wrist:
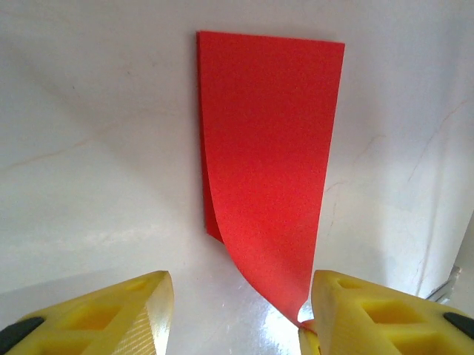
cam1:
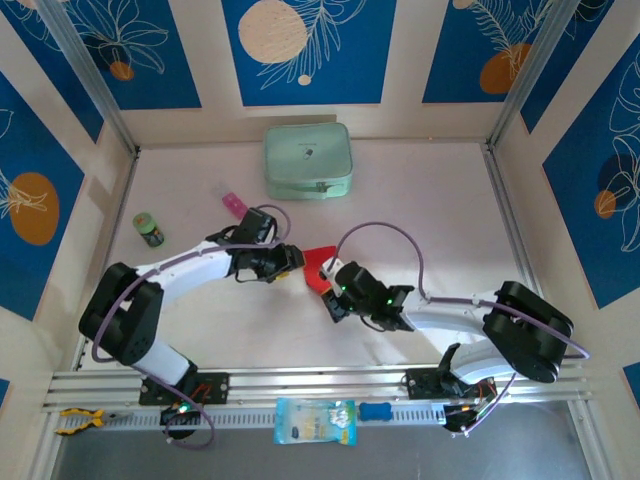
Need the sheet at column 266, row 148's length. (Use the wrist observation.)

close to 14.9 cm

